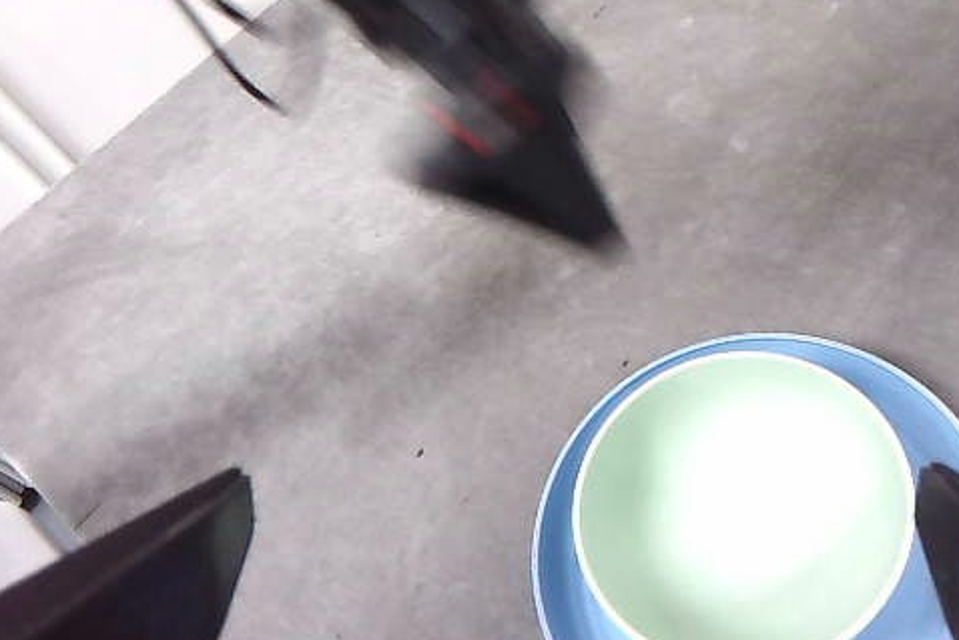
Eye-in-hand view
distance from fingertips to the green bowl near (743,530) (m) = 0.306
